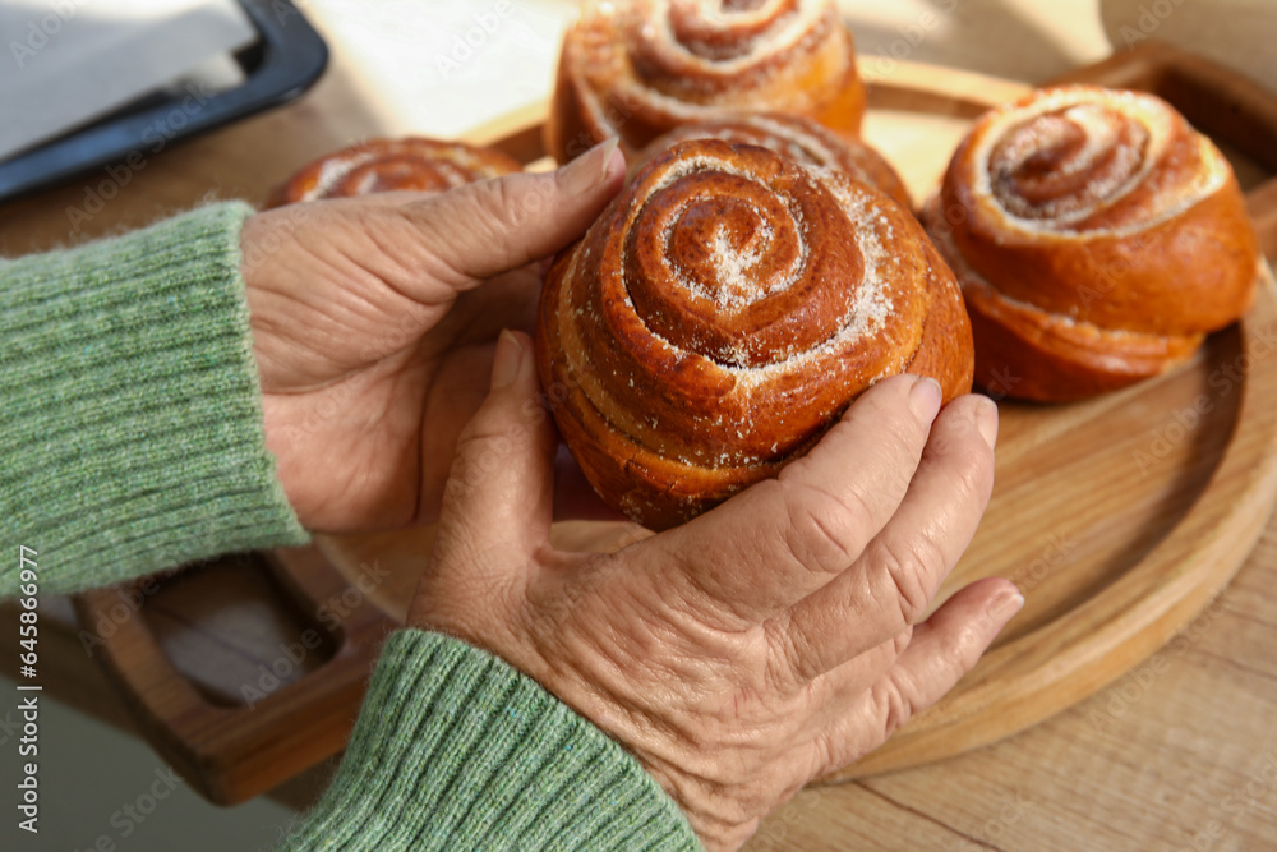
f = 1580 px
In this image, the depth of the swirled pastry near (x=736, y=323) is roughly 34.3 cm.
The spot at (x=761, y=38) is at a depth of 50.3 cm.
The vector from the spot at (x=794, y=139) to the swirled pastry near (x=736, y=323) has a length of 11.9 cm.
